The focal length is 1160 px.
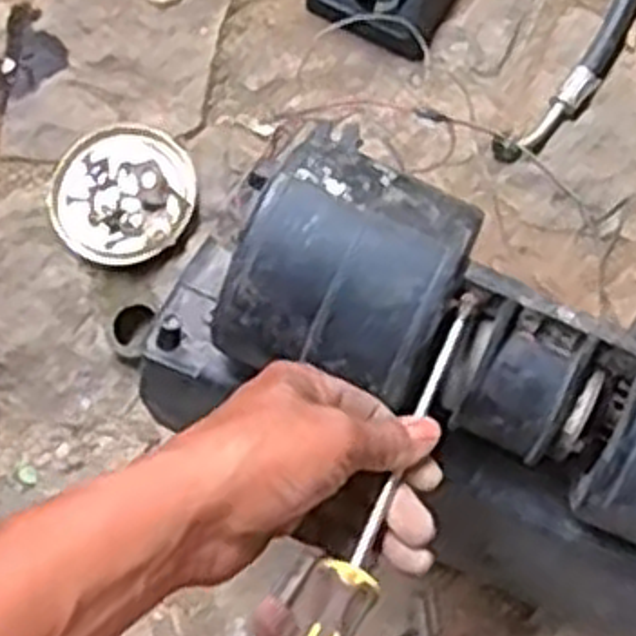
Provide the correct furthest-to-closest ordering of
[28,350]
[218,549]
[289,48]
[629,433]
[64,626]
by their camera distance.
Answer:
1. [289,48]
2. [28,350]
3. [629,433]
4. [218,549]
5. [64,626]

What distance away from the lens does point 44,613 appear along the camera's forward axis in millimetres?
418

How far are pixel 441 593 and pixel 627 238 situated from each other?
29.5cm

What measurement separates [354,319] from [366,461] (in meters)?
0.09

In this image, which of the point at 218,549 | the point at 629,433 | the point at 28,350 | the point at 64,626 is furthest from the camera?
the point at 28,350

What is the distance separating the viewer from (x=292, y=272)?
0.57 meters

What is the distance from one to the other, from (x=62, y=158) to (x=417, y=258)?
1.311 ft

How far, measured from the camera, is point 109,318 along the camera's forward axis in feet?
2.78

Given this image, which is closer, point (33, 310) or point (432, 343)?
point (432, 343)

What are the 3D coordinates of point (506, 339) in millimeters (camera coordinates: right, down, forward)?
(94, 11, 581)

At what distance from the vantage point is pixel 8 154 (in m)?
0.89

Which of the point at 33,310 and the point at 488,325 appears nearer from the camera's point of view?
the point at 488,325

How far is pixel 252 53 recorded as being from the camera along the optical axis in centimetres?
91.0

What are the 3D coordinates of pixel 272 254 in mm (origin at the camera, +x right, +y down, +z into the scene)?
(-22, -31, 573)

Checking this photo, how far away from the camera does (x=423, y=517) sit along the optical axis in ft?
1.69

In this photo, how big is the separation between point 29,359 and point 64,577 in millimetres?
420

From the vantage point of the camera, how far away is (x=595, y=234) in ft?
2.86

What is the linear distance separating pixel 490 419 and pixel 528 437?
21 mm

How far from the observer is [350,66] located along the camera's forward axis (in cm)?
90.6

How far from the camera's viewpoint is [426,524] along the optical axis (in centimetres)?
51.4

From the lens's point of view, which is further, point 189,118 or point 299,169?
point 189,118

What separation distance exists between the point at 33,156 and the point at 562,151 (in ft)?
1.32

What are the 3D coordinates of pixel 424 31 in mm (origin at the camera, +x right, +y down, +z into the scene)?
(85, -228, 908)
